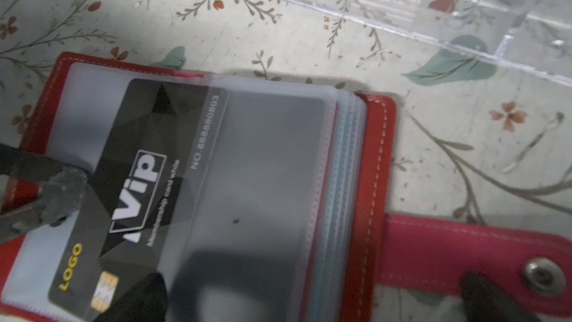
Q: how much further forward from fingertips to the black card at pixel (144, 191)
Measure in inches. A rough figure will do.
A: Approximately 1 in.
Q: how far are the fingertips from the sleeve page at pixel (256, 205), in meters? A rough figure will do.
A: My estimate: 0.03 m.
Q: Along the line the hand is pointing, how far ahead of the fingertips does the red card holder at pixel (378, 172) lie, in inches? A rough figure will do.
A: About 1 in.
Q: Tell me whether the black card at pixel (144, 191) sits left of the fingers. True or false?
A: True.
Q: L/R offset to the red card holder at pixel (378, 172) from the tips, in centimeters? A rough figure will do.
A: Roughly 2 cm to the right.
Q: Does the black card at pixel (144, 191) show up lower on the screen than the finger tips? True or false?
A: False.
